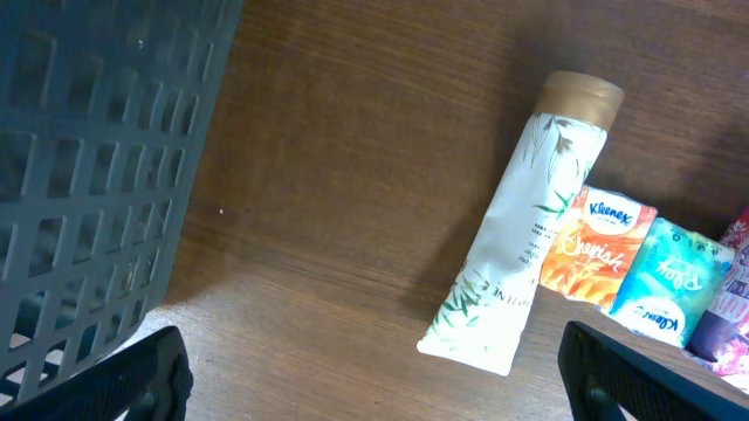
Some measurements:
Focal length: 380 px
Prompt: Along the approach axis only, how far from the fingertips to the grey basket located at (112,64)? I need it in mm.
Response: About 113 millimeters

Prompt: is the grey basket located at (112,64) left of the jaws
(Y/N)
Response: Y

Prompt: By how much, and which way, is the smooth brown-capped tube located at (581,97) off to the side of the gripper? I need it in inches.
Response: Right: 5.0 inches

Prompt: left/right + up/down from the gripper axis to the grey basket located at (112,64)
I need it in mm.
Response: Left: 120 millimeters; up: 57 millimeters

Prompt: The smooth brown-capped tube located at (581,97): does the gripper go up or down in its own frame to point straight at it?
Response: Up

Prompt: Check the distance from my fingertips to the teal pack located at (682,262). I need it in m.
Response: About 0.250 meters

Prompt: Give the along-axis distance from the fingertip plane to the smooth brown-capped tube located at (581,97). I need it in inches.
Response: About 6.6 inches

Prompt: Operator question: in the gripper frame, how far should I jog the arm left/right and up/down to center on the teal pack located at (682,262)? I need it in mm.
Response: Right: 200 millimeters; down: 65 millimeters

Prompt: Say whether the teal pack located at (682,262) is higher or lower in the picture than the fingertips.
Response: Higher

